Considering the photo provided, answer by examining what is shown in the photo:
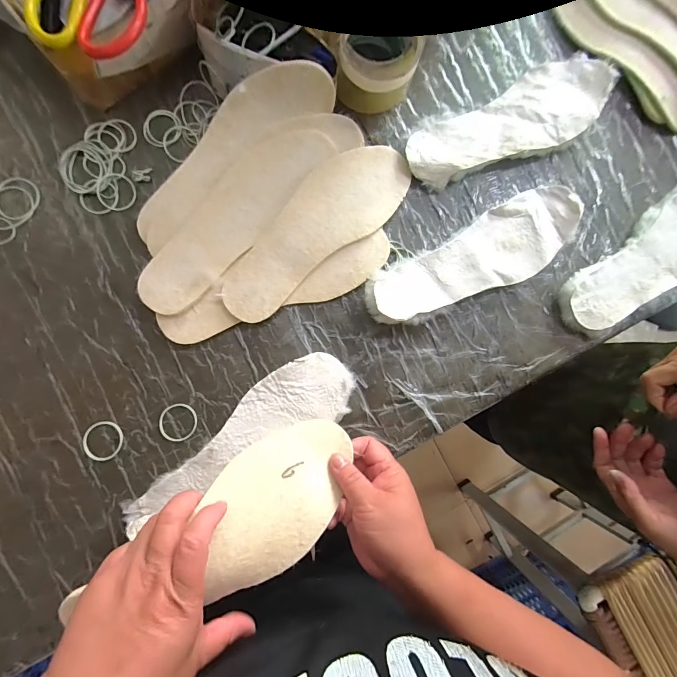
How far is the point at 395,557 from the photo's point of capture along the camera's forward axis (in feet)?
0.89

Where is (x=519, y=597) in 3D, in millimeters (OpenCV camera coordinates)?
(545, 777, 1056)

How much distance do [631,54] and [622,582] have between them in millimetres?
827

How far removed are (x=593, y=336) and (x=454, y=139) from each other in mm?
294

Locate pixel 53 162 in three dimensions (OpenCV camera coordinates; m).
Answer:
(-0.327, -0.202, 0.404)

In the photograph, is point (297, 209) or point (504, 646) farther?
point (297, 209)

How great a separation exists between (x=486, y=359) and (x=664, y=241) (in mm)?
258

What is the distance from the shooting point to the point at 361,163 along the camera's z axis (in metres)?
0.41

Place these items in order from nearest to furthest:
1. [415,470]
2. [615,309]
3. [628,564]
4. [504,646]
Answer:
[504,646] → [615,309] → [628,564] → [415,470]

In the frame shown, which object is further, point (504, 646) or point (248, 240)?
point (248, 240)

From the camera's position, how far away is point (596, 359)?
65.5 centimetres

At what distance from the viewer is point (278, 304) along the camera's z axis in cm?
40.4

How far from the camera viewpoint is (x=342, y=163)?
0.41 m

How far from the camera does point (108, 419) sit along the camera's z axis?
0.39 metres

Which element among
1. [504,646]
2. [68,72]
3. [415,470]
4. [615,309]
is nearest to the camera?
[504,646]

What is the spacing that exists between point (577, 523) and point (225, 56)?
4.770 feet

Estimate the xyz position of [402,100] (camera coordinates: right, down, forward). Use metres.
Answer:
(0.080, -0.298, 0.440)

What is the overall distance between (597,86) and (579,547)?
126.3 centimetres

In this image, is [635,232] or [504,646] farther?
[635,232]

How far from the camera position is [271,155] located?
401 millimetres

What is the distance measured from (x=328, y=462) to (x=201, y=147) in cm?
37.2

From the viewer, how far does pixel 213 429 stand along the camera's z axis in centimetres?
40.2

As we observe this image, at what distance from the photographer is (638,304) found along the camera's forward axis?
1.382 feet
